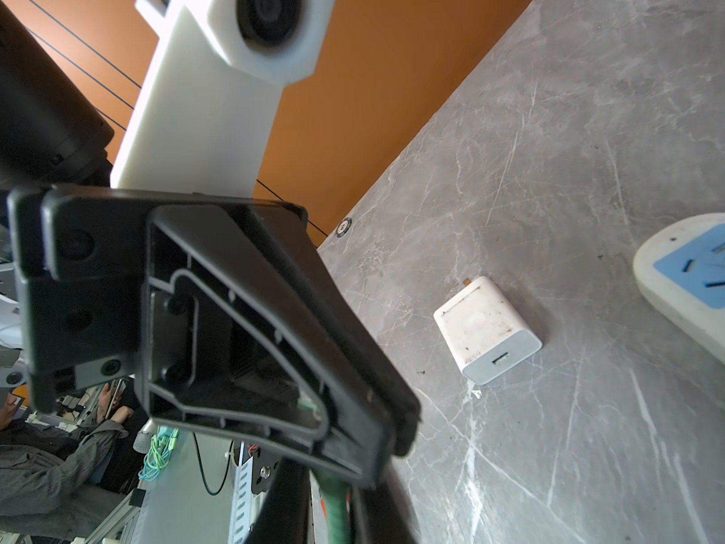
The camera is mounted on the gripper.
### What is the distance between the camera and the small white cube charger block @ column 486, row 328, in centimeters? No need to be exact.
Somewhere near 23 centimeters.

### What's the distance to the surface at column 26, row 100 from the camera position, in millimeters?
Depth: 102 millimeters.

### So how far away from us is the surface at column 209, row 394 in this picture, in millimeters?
88 millimeters.

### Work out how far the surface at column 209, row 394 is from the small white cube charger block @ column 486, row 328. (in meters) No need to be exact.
Straight line: 0.20 meters.

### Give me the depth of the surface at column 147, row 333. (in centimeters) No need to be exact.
The depth is 8 centimeters.

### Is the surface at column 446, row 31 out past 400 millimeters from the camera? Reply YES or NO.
YES

